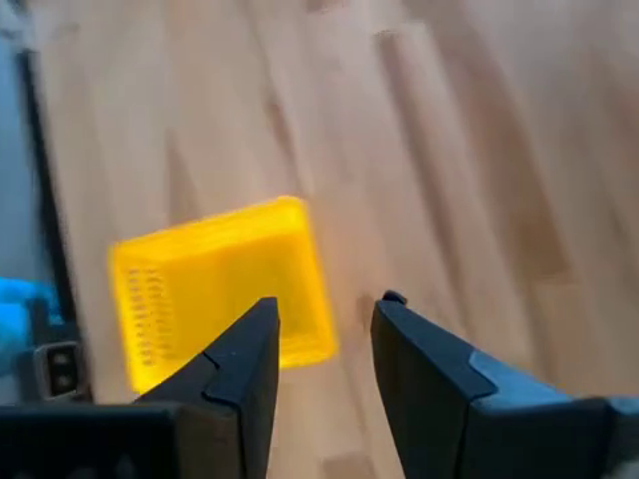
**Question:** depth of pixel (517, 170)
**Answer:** 353 millimetres.

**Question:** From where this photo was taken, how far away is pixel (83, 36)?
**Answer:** 406 millimetres.

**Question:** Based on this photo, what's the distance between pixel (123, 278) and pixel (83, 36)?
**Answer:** 259 millimetres.

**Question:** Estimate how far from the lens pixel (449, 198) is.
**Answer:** 356 millimetres.

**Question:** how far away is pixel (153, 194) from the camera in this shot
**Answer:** 382 millimetres.

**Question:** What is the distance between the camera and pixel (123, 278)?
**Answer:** 318 millimetres.

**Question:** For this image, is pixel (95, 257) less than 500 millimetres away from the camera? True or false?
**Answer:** True.

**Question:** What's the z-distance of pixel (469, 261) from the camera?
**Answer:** 352 millimetres.

